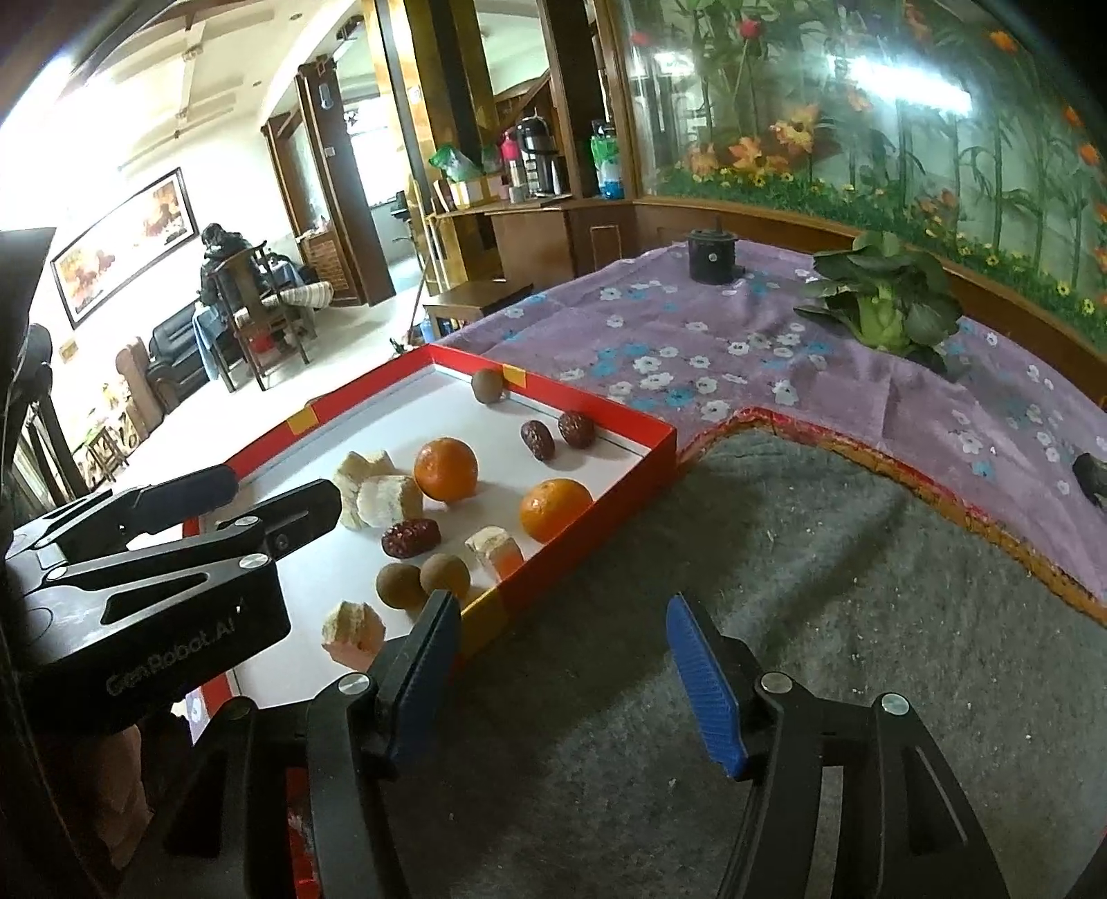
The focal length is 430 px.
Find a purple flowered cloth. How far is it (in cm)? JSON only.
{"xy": [674, 348], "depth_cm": 34.1}
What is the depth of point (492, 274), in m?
2.012
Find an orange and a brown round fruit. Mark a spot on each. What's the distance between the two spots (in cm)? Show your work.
Orange: at (555, 503), depth ≈ 18.4 cm
Brown round fruit: at (398, 581), depth ≈ 17.1 cm
Difference across the image ≈ 7.5 cm
Depth difference = 18.4 − 17.1 = 1.3 cm
Total distance = √(difference across the image² + depth difference²) = √(7.5² + 1.3²) = 7.6 cm
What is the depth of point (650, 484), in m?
0.210
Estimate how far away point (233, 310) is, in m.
2.103
